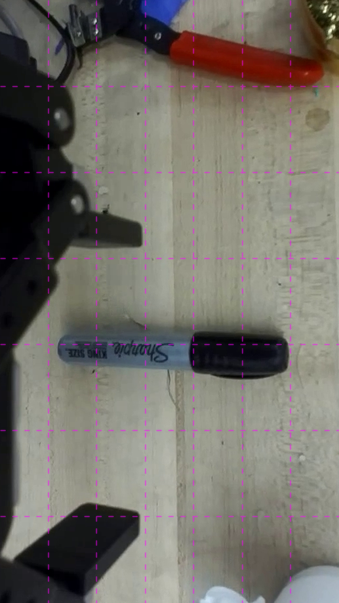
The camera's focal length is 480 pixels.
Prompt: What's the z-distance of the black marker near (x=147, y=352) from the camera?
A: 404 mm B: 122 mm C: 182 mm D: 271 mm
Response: D

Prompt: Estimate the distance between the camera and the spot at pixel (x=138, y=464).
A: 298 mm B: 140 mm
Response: A

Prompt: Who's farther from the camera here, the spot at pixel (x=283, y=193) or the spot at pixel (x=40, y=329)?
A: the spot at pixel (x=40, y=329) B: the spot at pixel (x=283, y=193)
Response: A

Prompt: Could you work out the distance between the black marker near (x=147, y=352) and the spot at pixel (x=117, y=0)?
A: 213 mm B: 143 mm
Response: A

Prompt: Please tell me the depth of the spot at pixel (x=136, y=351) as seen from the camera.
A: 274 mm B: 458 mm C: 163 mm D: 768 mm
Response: A

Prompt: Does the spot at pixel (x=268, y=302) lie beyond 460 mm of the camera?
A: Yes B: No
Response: B

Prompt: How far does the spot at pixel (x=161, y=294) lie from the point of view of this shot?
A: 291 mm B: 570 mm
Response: A

